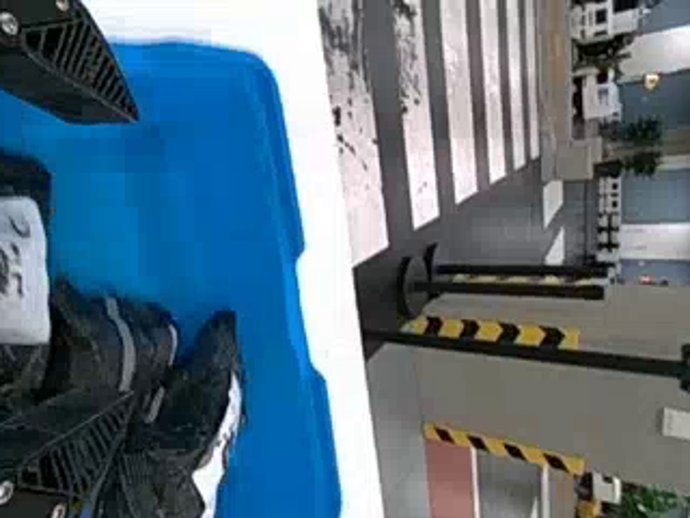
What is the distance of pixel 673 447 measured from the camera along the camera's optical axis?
209.3 centimetres

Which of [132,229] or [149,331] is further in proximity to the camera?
[132,229]

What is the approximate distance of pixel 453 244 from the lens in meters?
3.190

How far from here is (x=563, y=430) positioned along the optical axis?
230.7cm

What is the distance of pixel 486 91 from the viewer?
3.772m

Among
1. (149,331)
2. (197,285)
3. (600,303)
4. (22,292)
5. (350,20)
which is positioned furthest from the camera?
(600,303)

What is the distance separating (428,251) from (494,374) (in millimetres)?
776

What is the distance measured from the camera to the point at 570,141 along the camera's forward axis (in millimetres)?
7161

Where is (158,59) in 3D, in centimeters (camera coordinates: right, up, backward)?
(-8.8, 9.5, -21.3)

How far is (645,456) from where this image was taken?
2.156m

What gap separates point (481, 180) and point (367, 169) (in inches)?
73.44

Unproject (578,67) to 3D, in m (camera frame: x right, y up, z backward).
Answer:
(3.975, 3.270, -8.255)

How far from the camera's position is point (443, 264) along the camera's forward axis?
281.3cm

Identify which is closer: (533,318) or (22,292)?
(22,292)

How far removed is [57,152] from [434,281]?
7.801 feet

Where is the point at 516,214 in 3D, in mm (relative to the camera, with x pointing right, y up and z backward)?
(1707, 446, -4828)

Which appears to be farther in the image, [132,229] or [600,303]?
[600,303]

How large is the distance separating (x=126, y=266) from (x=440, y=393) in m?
2.522

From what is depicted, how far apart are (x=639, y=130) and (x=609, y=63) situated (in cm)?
413.0

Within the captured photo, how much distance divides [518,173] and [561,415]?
10.371 feet

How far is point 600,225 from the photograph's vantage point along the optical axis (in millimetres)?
12109

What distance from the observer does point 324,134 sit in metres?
0.443

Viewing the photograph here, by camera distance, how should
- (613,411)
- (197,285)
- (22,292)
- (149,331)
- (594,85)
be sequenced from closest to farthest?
1. (22,292)
2. (149,331)
3. (197,285)
4. (613,411)
5. (594,85)
